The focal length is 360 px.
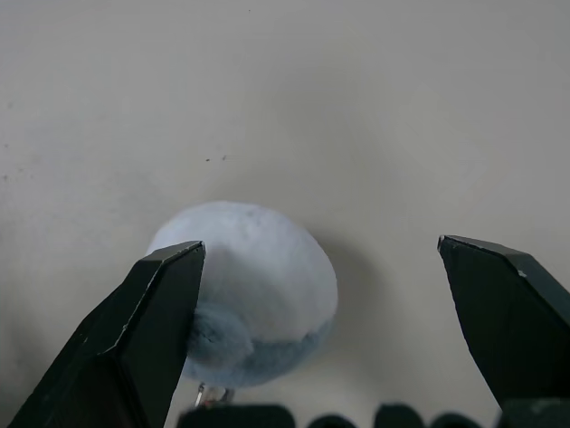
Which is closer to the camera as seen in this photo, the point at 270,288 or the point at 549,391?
the point at 549,391

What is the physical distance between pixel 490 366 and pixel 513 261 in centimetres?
2.4

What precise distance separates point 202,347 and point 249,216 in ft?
0.156

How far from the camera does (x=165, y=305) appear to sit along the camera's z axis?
0.235 feet

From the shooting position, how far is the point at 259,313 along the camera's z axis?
0.105m

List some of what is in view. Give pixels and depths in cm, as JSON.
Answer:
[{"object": "small white-grey fluffy ball", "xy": [244, 294], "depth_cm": 10.4}]

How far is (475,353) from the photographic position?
0.085 meters

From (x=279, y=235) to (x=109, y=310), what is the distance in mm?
63

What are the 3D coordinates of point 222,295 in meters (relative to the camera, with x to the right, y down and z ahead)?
(-0.017, 0.022, 0.098)

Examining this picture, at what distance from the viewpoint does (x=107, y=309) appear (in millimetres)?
64

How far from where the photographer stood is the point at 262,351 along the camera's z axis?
0.105 metres

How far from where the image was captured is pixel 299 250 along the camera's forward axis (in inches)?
4.66

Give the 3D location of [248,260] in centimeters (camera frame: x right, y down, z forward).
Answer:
(-1.1, 1.4, 11.0)

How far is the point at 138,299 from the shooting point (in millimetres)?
65

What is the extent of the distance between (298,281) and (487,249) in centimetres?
5.4

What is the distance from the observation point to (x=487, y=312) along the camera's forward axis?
0.263ft

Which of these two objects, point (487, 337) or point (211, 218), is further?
point (211, 218)

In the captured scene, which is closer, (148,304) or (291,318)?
(148,304)
